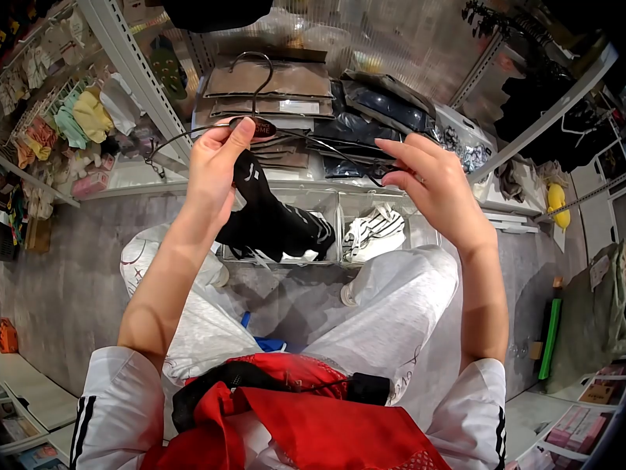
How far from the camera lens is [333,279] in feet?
2.754

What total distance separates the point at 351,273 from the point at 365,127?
48.5 centimetres

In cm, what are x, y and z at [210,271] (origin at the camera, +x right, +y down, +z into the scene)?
(-26.2, 9.4, 57.2)

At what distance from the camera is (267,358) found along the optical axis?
39.1cm

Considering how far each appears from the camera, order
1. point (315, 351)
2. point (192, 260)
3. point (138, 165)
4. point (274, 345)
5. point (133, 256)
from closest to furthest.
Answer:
1. point (192, 260)
2. point (133, 256)
3. point (315, 351)
4. point (274, 345)
5. point (138, 165)

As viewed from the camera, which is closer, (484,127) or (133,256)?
(133,256)

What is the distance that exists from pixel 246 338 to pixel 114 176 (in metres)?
0.837

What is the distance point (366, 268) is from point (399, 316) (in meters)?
0.210

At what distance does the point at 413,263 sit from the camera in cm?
42.4

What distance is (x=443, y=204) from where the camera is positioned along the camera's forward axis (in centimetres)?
18.6

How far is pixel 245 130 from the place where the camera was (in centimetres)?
19.4

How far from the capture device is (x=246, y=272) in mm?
819

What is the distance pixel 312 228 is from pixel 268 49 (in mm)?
554

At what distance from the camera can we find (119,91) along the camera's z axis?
37.0 centimetres

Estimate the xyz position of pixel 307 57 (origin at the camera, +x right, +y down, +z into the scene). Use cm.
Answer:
(-0.8, -50.7, 55.5)

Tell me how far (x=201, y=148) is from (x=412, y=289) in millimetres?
379

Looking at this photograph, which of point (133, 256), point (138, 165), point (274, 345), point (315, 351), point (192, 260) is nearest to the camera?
point (192, 260)

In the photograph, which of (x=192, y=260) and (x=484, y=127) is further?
(x=484, y=127)

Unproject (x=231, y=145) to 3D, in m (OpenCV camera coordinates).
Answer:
(-0.072, -0.080, 0.197)

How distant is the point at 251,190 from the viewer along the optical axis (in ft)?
0.918

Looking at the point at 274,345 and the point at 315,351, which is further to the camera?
the point at 274,345

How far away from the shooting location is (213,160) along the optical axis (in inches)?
7.77

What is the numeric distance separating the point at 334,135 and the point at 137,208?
837 mm
